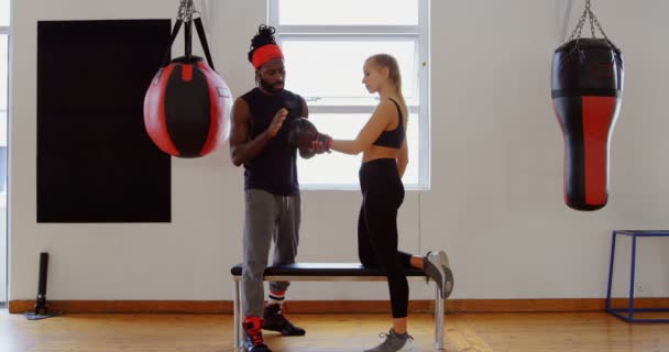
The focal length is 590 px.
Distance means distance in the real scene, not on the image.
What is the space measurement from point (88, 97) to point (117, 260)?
1036 millimetres

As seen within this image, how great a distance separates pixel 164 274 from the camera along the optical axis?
368 cm

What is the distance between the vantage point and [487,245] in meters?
3.70

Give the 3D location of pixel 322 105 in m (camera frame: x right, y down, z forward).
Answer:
(-0.08, -0.46, 3.81)

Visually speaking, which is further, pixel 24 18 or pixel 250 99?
pixel 24 18

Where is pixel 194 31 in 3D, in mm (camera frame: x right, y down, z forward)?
(-878, -905, 3672)

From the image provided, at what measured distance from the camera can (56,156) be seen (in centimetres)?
367

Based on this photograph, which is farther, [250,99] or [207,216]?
[207,216]

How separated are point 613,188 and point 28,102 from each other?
374 centimetres

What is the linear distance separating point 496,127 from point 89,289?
9.04 ft

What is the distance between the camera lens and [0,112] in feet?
13.5

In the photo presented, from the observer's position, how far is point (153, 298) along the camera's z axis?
3.67 metres

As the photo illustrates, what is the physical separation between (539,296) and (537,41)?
162cm

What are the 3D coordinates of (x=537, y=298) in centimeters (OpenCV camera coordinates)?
(128, 77, 371)

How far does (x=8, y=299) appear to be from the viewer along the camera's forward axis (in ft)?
12.1

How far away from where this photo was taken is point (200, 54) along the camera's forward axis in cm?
370

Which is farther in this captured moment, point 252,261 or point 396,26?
point 396,26

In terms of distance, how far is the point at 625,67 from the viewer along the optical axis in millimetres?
3746

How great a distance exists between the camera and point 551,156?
3727mm

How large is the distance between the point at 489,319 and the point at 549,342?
1.82 ft

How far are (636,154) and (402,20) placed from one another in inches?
68.1
